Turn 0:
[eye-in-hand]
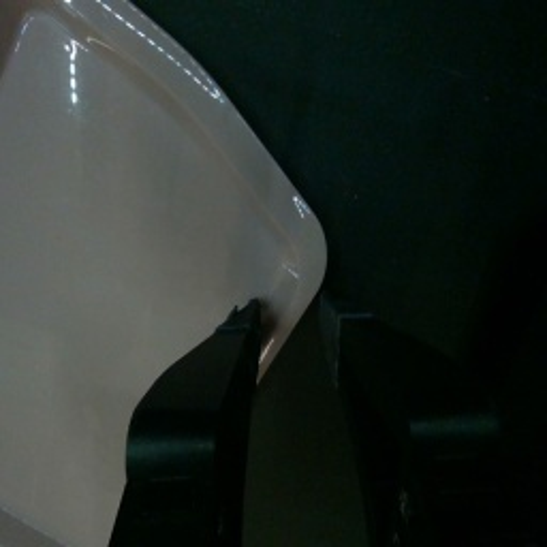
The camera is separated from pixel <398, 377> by 81 millimeters.
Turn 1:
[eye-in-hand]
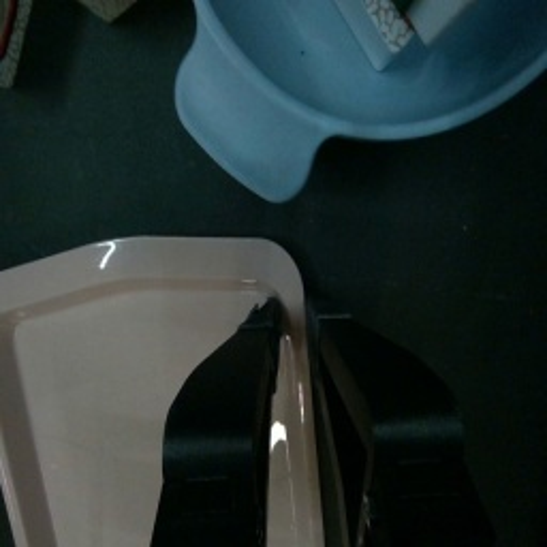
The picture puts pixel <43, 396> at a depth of 153 millimeters.
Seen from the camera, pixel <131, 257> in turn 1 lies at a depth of 138 millimeters.
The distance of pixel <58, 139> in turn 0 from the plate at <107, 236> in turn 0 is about 35 millimeters.
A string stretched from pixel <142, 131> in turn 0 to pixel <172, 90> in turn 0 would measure 17 millimeters.
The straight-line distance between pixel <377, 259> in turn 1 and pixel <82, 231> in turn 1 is 123 millimeters.
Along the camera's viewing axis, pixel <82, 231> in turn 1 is 140 millimeters out.
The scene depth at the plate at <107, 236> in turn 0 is 144 millimeters.
